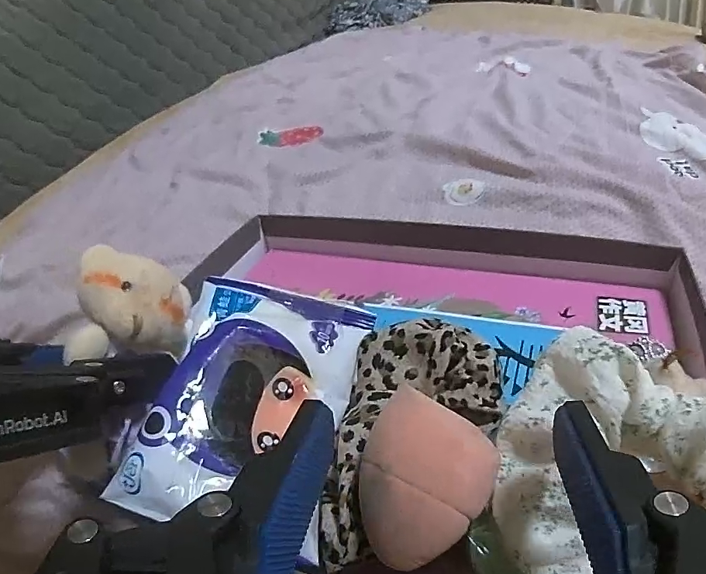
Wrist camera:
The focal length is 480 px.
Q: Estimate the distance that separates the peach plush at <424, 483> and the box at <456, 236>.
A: 8.3 in
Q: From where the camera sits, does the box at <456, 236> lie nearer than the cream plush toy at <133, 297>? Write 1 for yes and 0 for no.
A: 0
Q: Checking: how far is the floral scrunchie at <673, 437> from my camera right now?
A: 4.3 in
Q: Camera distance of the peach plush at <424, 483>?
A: 4.7 in
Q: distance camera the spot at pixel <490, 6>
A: 53.4 in
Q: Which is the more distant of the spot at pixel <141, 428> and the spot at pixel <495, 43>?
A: the spot at pixel <495, 43>
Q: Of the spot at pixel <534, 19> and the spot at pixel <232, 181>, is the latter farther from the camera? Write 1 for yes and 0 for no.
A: 0
